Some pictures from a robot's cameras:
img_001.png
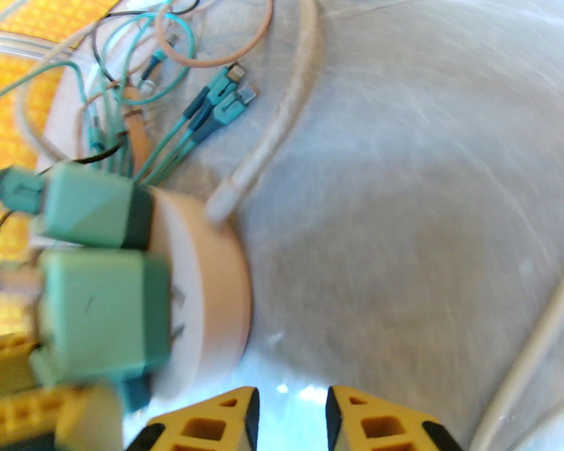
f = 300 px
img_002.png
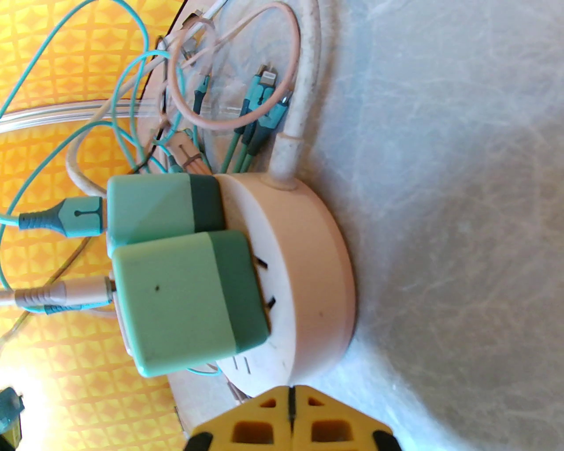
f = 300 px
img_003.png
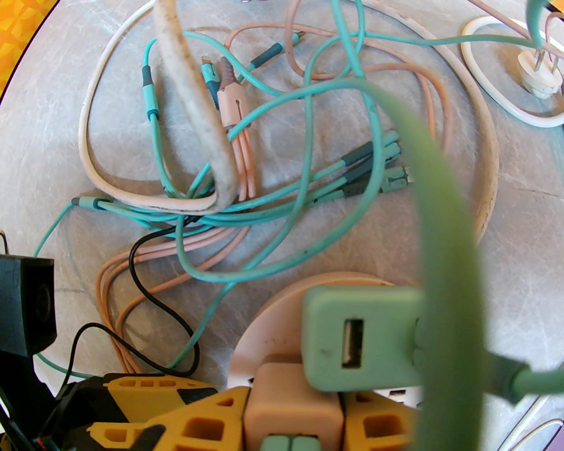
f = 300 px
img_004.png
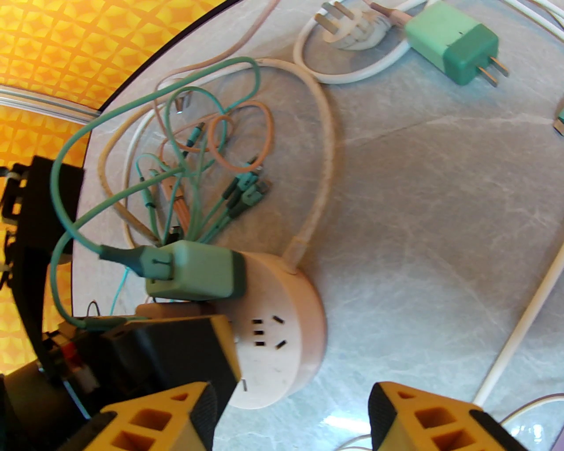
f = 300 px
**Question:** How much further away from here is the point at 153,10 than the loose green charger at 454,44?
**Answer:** 179 millimeters.

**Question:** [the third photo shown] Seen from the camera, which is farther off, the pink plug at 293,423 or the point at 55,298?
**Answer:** The point at 55,298.

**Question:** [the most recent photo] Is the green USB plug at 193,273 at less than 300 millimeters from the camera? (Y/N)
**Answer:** Y.

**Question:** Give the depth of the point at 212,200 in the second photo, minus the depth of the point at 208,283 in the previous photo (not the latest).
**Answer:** -46 millimeters.

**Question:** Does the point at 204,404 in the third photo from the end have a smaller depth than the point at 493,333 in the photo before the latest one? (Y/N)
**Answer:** N.

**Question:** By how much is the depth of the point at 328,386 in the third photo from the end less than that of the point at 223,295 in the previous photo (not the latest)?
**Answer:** 31 millimeters.

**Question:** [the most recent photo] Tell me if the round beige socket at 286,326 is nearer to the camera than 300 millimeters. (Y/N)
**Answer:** Y.

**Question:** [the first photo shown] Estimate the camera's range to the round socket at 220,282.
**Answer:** 102 millimeters.

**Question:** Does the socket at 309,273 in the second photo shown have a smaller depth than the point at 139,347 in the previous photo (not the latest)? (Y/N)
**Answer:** Y.

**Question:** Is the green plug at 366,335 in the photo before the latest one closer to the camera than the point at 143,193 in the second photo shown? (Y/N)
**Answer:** Y.

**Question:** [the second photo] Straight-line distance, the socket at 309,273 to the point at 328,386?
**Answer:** 64 millimeters.

